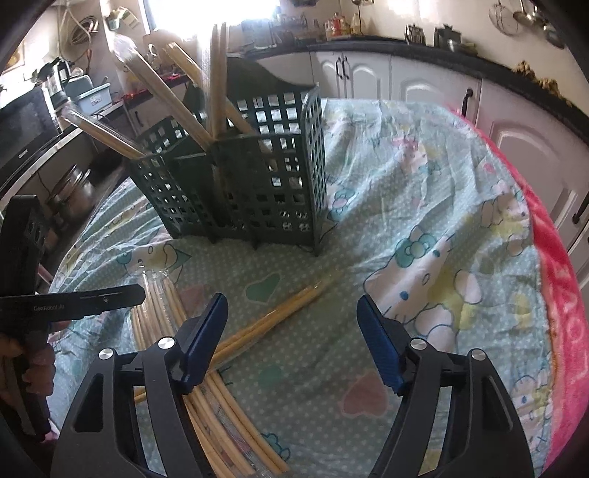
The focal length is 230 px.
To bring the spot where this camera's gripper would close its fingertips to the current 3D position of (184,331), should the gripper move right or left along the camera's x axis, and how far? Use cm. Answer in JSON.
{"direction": "left", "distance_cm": 4.6}

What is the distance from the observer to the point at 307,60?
3.832 ft

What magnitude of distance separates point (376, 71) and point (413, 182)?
31.44 inches

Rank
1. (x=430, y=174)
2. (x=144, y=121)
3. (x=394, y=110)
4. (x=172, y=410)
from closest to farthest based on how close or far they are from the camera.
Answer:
(x=172, y=410)
(x=430, y=174)
(x=394, y=110)
(x=144, y=121)

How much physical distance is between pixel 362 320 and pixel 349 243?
0.328ft

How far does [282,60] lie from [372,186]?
4.760 feet

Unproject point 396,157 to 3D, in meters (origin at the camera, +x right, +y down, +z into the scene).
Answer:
(0.145, -0.118, 0.278)

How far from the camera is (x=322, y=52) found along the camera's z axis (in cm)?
99.3

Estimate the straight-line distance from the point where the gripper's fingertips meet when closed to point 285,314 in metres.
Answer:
0.04

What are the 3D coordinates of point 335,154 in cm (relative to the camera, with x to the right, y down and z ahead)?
(6.0, -12.3, 29.8)

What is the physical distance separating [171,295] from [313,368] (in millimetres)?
144

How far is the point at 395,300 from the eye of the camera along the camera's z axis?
5.94 inches

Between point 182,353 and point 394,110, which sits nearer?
point 182,353

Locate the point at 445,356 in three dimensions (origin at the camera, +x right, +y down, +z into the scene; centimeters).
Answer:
(5.9, 4.5, 6.5)

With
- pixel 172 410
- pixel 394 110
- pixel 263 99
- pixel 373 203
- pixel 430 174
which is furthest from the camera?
pixel 394 110

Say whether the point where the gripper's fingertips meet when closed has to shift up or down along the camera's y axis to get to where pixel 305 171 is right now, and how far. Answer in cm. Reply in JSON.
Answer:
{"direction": "up", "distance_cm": 8.1}

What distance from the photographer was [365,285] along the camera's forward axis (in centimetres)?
16.7

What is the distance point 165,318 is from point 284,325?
110mm

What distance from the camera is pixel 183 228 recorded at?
232 millimetres

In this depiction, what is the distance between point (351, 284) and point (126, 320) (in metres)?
0.22

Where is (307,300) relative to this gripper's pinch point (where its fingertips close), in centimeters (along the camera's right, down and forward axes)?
(1.0, 0.8, 3.7)

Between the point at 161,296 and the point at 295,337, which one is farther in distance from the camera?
the point at 161,296

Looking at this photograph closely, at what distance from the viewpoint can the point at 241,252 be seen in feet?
0.70

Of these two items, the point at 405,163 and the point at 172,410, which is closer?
the point at 172,410

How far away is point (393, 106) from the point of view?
42.8 cm

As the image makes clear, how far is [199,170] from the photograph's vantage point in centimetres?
16.1

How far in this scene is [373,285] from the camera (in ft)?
0.54
